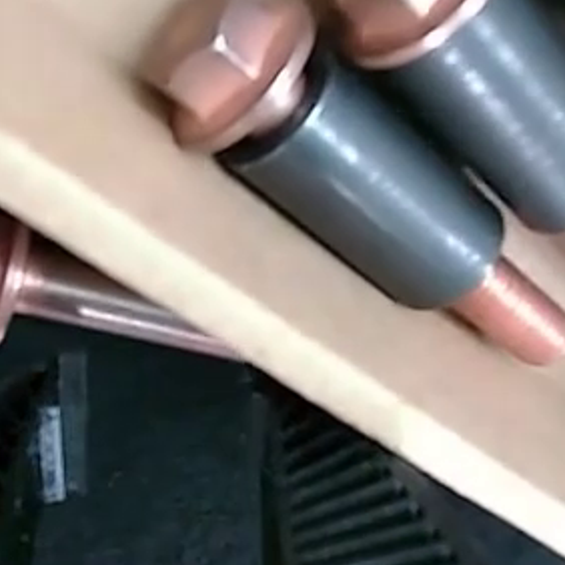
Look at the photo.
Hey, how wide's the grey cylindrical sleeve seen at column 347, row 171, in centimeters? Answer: Just about 1.8 cm.
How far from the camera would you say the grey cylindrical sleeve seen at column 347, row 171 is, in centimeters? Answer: That's 11.2 cm.
